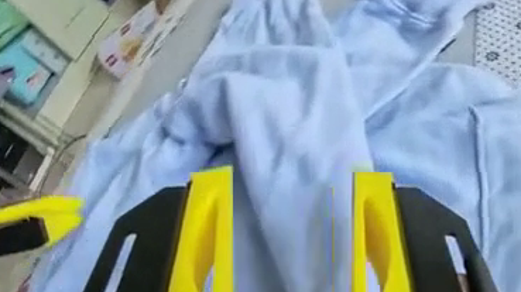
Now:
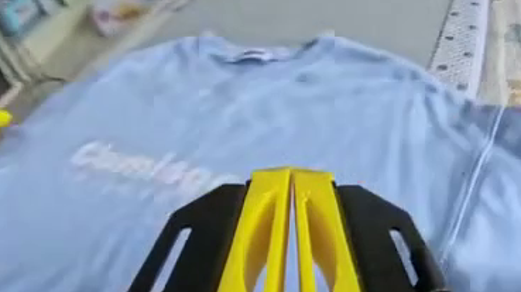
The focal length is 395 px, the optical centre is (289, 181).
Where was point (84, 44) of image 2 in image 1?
[98, 94]
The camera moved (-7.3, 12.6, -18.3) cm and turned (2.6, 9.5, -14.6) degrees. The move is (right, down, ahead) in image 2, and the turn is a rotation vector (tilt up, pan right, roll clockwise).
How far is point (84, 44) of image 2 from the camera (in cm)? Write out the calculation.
In image 1: (98, 94)
Lens distortion: too large to triangulate
Depth ≈ 290.8 cm
